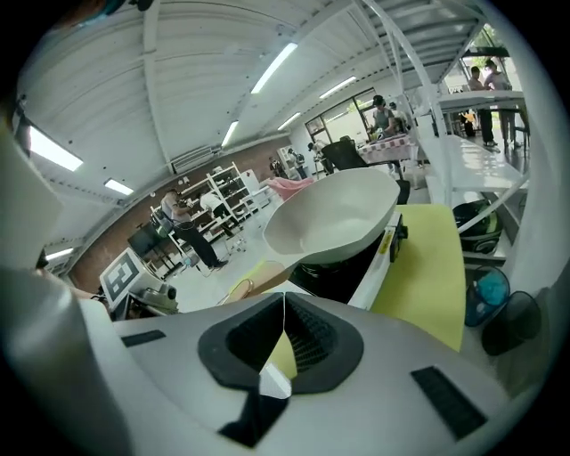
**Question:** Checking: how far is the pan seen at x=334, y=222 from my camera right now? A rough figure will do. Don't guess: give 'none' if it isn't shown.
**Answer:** 0.4m.

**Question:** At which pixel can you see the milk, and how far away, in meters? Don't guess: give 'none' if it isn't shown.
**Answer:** none

